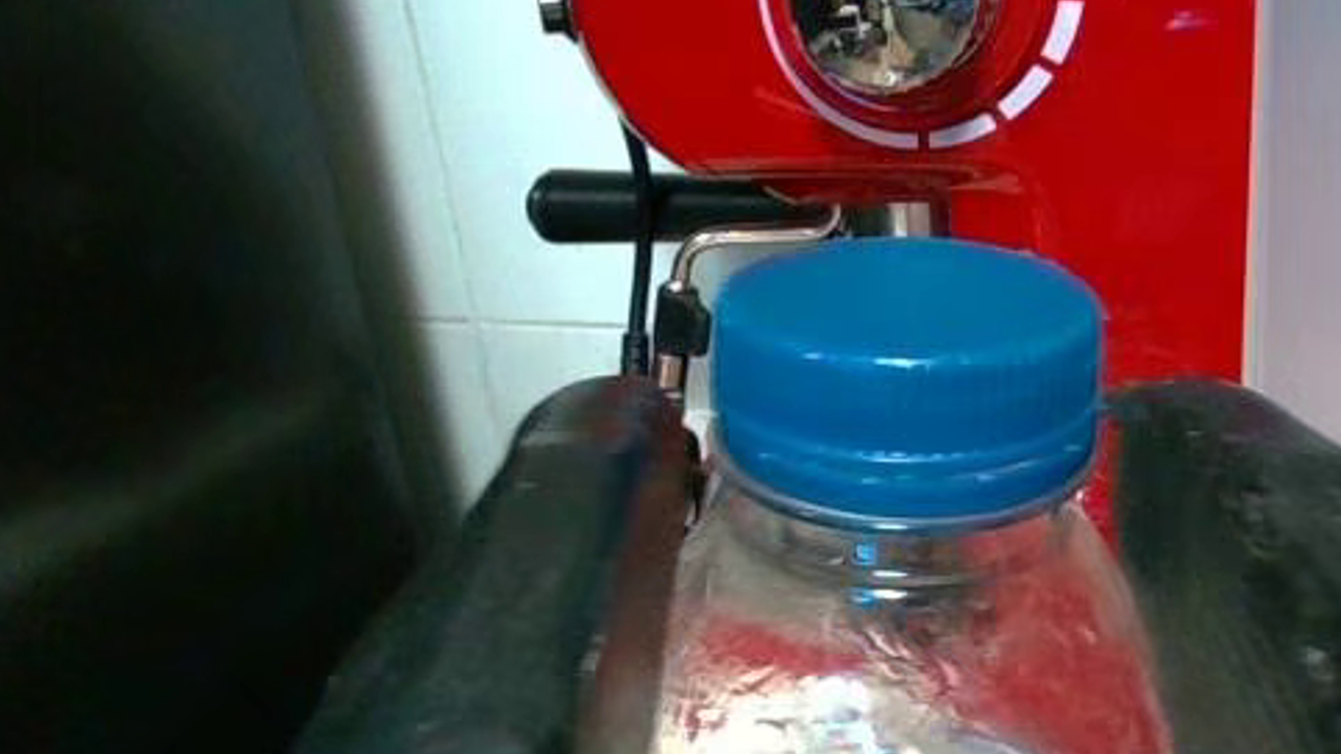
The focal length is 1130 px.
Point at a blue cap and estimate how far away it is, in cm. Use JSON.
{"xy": [902, 382], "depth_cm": 7.8}
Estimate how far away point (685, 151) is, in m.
0.254
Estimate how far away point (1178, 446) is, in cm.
8.3
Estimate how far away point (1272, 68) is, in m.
0.209
